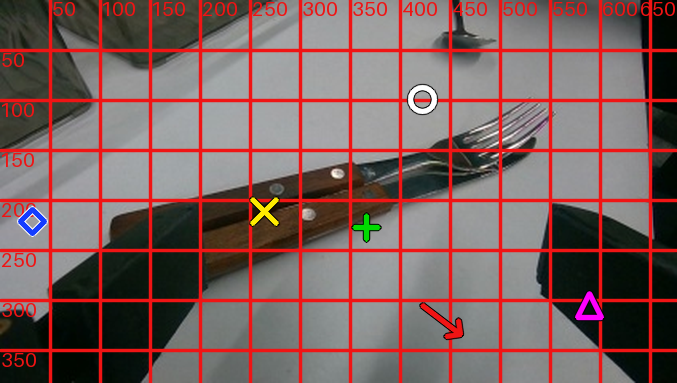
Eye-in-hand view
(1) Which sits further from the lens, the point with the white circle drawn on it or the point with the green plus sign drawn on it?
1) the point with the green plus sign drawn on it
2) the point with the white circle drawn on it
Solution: 2
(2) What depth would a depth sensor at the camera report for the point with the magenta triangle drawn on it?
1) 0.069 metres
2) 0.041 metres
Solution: 1
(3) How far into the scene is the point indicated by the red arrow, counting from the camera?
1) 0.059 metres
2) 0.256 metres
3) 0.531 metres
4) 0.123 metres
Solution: 4
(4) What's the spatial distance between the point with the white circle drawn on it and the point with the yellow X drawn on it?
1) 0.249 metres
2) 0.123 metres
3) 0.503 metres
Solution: 2
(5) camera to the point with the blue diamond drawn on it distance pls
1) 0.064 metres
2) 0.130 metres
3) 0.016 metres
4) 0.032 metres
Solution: 2
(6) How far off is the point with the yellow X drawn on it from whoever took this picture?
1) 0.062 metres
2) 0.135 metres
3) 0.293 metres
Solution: 2
